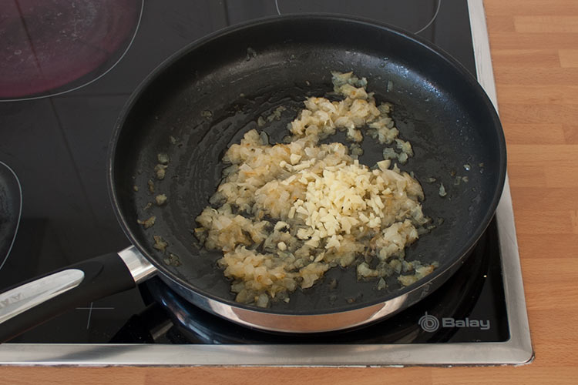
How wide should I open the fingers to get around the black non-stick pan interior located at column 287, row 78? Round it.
Roughly 0.27 metres

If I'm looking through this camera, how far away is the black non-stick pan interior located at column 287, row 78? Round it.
Roughly 0.62 metres

